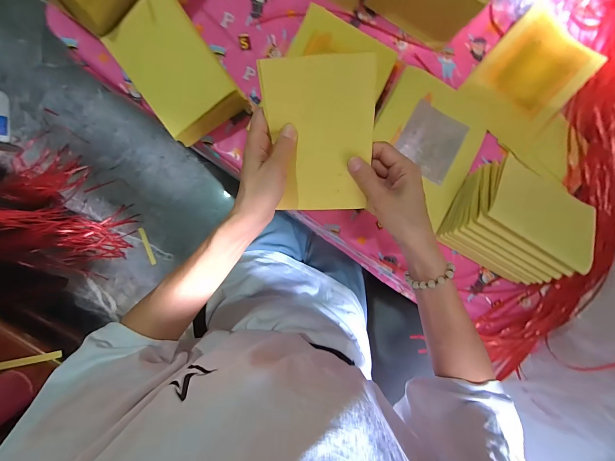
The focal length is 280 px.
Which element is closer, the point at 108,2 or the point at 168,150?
the point at 108,2

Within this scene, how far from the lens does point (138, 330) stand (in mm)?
304

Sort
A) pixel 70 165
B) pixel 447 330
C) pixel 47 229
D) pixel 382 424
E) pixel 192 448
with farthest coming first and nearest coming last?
pixel 70 165 → pixel 47 229 → pixel 447 330 → pixel 382 424 → pixel 192 448

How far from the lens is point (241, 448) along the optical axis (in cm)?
19.3

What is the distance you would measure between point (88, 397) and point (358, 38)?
56.2 cm

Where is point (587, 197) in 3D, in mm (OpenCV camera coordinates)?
(485, -58, 488)

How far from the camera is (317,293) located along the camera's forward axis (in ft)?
2.047

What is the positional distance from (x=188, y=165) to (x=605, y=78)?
1228mm

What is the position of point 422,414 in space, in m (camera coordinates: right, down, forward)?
(0.136, 0.217, 0.331)

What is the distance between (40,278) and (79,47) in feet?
3.329

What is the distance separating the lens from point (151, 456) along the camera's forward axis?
19.3cm

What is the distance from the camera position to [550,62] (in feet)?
1.661

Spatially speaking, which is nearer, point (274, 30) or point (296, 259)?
point (274, 30)

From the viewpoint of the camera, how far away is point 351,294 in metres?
0.616

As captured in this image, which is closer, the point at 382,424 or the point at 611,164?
the point at 382,424

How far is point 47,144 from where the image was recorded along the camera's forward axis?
107.3 cm

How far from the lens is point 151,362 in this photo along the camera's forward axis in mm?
310

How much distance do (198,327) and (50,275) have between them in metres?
0.995

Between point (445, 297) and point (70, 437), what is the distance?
355mm

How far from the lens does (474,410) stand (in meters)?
0.305

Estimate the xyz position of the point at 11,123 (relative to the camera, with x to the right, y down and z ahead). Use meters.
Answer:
(-1.109, -0.403, 1.055)

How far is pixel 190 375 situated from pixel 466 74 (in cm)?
62.8

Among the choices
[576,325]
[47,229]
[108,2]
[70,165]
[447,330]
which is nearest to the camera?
[447,330]
